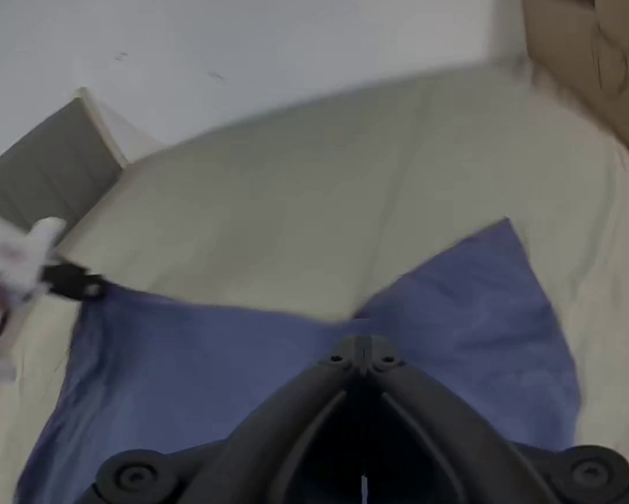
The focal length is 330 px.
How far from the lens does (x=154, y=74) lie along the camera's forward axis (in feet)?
3.06

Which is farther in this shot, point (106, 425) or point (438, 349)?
point (106, 425)

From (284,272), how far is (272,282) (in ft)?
0.07

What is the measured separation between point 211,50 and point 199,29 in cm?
7.7

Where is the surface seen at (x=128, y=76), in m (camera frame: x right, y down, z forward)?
(-0.686, -0.581, 0.949)

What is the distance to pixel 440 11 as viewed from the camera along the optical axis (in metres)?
0.65

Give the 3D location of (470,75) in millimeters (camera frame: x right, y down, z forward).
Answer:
(383, -433, 677)

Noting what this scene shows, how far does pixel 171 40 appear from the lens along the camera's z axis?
83.8cm

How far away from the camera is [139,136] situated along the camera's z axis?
1124 mm

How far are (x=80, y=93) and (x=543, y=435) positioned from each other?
1.58 metres

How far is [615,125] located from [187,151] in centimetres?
114.8

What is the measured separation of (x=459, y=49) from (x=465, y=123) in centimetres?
38.8

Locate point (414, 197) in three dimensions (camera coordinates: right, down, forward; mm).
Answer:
(137, -73, 431)

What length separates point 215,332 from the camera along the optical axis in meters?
0.39

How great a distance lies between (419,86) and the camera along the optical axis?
2.352 ft

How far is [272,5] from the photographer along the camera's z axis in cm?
72.7

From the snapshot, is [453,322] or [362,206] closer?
[453,322]

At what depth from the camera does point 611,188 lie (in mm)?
292

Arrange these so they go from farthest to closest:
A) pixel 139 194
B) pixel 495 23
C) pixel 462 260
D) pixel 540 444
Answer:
pixel 139 194 → pixel 495 23 → pixel 462 260 → pixel 540 444

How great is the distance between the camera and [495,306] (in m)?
0.27

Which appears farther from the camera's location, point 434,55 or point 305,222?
point 434,55

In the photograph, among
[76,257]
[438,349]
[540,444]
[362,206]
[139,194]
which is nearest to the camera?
[540,444]

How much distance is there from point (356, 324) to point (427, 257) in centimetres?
10.9
